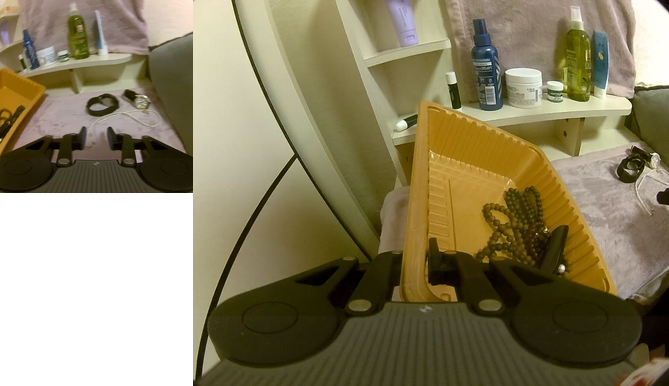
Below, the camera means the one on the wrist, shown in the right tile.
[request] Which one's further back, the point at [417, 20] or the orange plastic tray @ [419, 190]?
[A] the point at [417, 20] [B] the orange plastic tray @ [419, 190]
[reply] [A]
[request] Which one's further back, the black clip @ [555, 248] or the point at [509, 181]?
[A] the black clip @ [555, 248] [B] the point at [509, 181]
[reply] [B]
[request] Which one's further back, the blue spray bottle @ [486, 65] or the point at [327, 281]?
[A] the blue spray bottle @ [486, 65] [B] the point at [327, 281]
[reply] [A]
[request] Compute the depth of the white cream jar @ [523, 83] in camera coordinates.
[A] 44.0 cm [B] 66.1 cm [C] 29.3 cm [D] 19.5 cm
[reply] [C]
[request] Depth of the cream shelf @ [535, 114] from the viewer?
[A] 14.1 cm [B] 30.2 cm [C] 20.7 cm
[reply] [B]
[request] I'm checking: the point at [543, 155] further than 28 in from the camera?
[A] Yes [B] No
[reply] [B]
